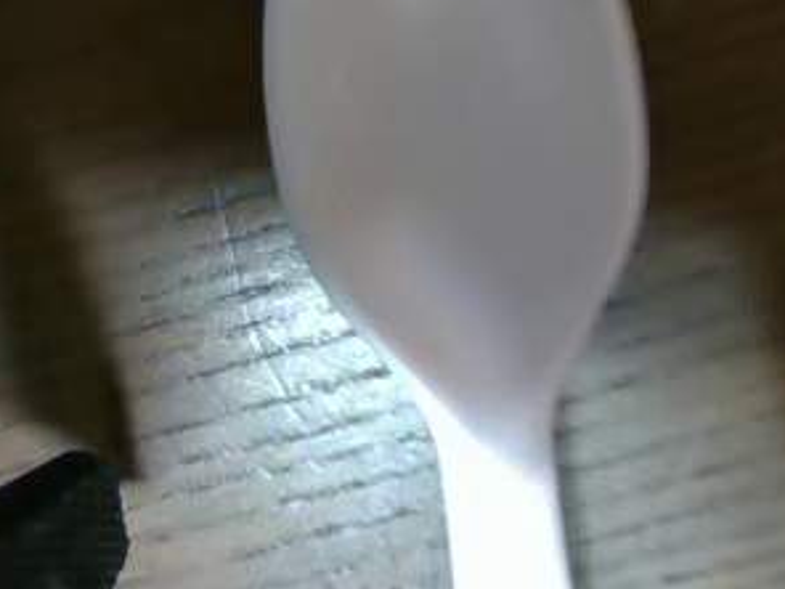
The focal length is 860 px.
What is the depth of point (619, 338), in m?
0.10
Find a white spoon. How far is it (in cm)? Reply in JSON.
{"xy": [446, 30], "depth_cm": 7.7}
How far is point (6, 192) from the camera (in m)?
0.09
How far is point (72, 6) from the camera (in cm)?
7.9
